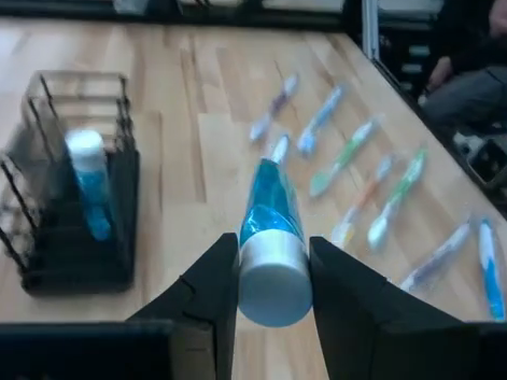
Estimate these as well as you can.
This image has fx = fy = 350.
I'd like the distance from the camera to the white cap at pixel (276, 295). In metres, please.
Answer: About 0.090 m.
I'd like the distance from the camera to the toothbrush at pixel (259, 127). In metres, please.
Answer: About 0.455 m.
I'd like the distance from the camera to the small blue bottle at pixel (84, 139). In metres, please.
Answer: About 0.237 m.
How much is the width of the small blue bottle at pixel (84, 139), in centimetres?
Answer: It measures about 2.0 cm.
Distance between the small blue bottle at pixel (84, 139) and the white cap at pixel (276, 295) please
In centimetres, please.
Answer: That's roughly 19.7 cm.
